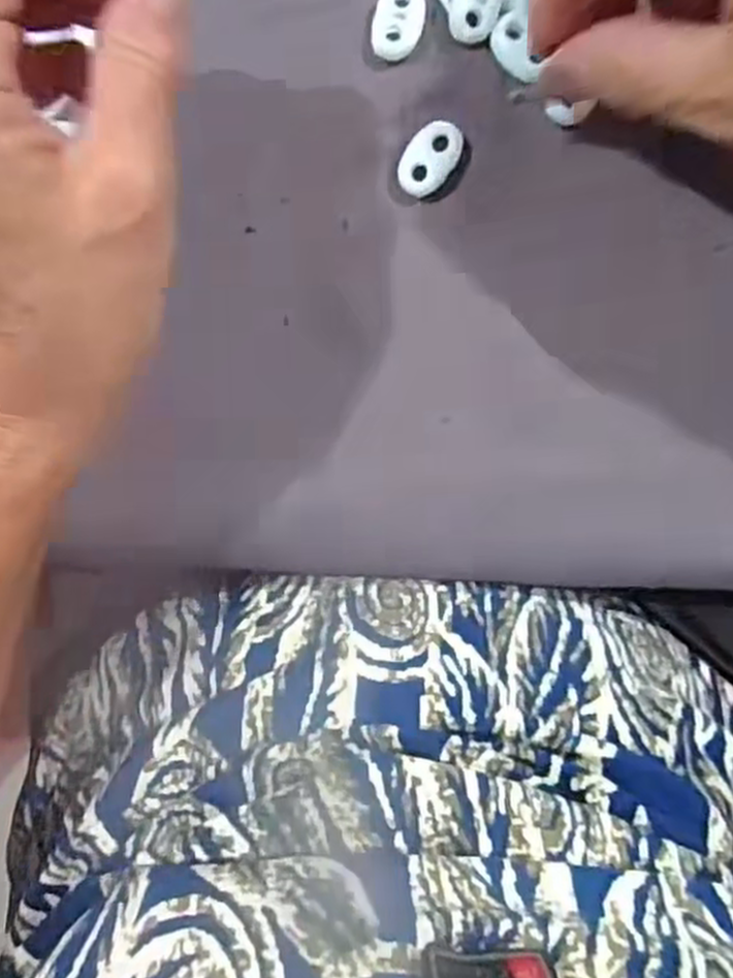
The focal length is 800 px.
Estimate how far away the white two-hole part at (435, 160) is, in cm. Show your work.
Edge pixels: (456, 124), (405, 195)
Real size ≈ 2.7 cm
Size in pixels = sqrt((456 - 405)^2 + (195 - 124)^2) = 87 px
Distance from the camera = focal length * real size / size in pixels = 800 * 2.7 / 87 = 24.8 cm
